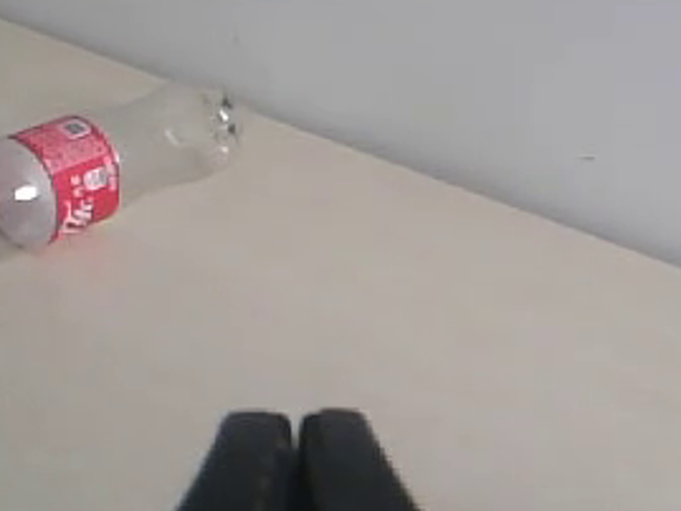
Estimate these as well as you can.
Compute the depth of the spot at pixel [39, 26] in camera coordinates. In millimetres, please. A rough figure will do. Leave out the unit.
873
Has the spot at pixel [153, 400] got more than 1000 mm of space between it and the camera? Reply YES or NO.
NO
Checking: how far is the spot at pixel [515, 433] from the spot at pixel [89, 365] (millimetres)? A rough figure will do. Leave out the unit.
203
Say the depth of the spot at pixel [11, 107]. In millimetres, please. A rough figure will do. Leave out the unit.
775
